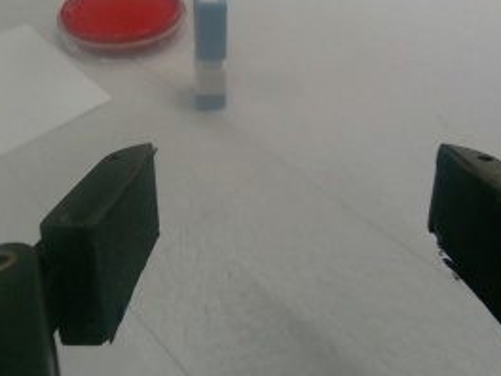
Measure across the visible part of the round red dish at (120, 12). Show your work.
Actual span ≈ 7.5 cm
Edges: (61, 12), (181, 12)
Apparent span = 181 - 61 = 120 px
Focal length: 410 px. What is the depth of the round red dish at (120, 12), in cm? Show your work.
Distance = focal length · actual span / apparent span = 410 · 7.5 / 120 = 25.6 cm
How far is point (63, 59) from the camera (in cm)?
24.8
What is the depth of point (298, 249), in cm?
16.7
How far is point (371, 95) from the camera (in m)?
0.237
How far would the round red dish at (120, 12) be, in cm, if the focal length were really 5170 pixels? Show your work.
Distance = focal length · actual span / apparent span = 5170 · 7.5 / 120 = 323.1 cm
